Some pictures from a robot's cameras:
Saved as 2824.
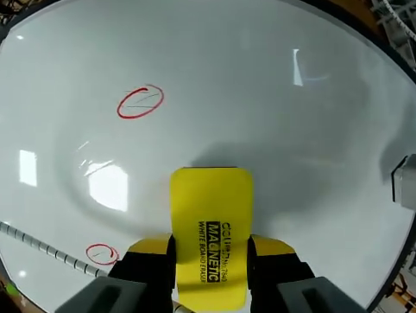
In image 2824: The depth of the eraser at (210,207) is 9.8 centimetres.
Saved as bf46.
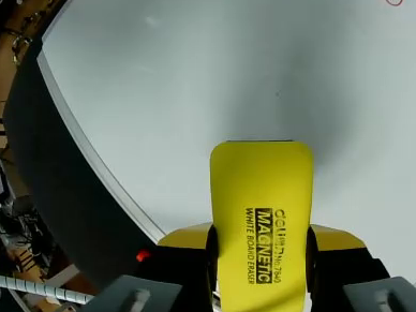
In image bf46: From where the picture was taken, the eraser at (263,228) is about 10.2 centimetres away.
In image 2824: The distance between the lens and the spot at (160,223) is 14.6 centimetres.
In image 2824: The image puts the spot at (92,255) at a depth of 14.7 centimetres.
